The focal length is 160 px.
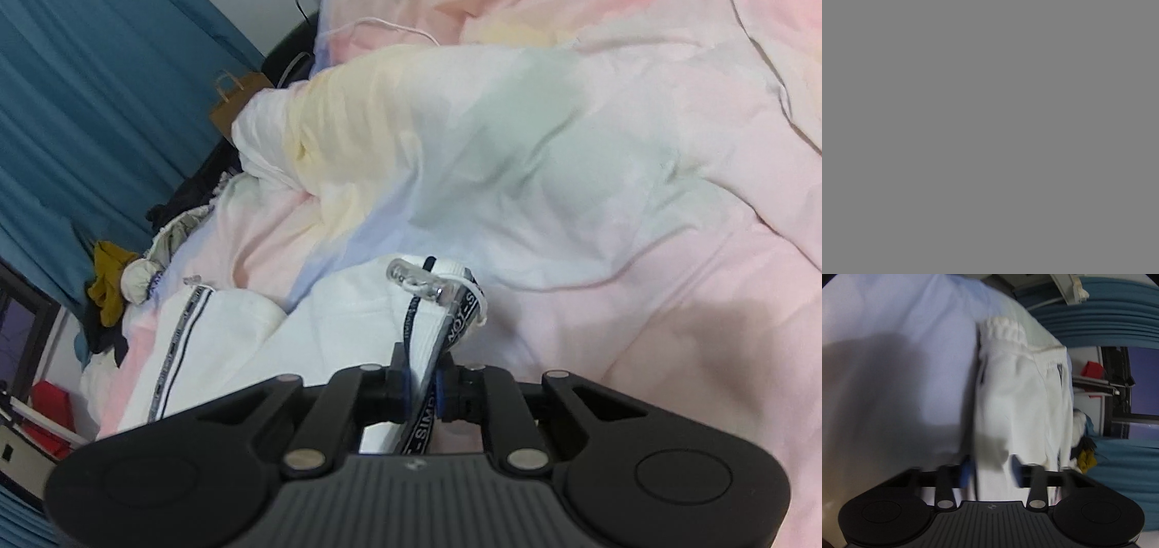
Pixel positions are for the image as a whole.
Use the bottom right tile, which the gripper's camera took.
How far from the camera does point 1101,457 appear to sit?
147.5 centimetres

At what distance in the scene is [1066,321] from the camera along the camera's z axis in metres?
1.431

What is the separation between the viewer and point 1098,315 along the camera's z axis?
1.220m

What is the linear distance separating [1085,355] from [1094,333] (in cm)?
30.0

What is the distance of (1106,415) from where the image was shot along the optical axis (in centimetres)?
161.7

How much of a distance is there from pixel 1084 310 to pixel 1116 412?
1296 mm

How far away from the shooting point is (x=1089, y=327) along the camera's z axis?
1314 millimetres

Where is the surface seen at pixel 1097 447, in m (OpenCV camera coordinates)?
(1.187, 0.295, 1.479)

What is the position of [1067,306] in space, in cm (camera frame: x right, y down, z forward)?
(90.6, -136.8, 136.1)

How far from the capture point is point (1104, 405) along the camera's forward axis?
1524 millimetres

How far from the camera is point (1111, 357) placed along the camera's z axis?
1.449 m

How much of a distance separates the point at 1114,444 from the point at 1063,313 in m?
1.615

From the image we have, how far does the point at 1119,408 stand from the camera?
1506 millimetres

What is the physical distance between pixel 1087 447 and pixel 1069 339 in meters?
1.200
